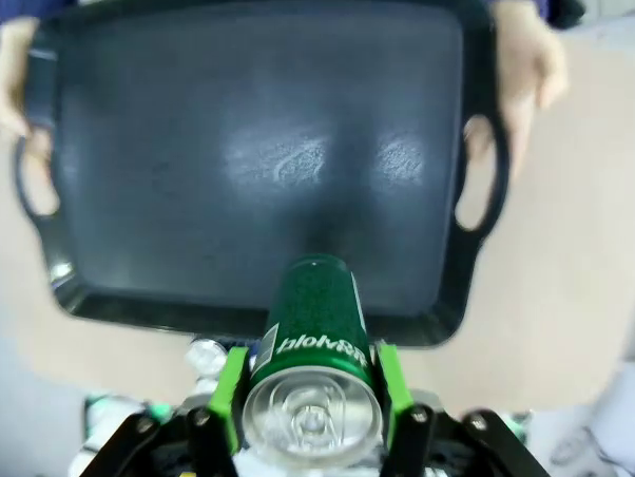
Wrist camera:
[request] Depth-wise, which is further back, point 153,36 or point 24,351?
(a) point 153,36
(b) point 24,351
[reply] (b)
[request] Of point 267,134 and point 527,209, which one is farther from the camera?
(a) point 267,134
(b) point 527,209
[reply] (b)
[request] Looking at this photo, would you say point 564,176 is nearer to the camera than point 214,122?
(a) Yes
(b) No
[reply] (b)
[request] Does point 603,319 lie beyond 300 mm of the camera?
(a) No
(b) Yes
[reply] (b)
